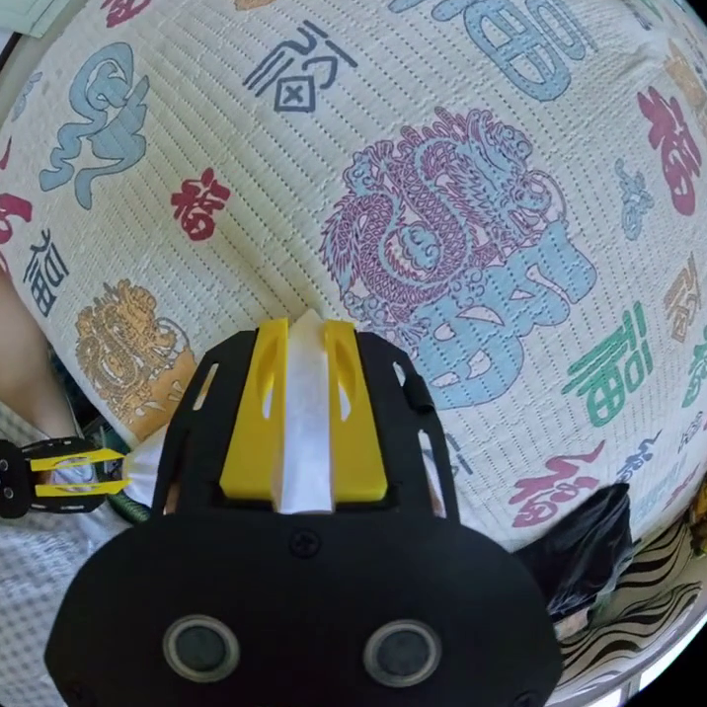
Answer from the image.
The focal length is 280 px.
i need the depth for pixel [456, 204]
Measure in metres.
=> The camera sees pixel [456, 204] at a depth of 0.143 m.
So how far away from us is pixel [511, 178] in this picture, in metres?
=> Looking through the camera, pixel [511, 178] is about 0.134 m away.
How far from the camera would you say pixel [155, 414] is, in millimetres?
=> The estimated depth of pixel [155, 414] from the camera is 226 mm.
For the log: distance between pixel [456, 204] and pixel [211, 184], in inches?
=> The distance separating pixel [456, 204] and pixel [211, 184] is roughly 6.1 in.
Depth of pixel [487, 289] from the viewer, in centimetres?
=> The estimated depth of pixel [487, 289] from the camera is 16.2 cm.
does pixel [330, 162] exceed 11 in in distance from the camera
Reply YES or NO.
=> NO
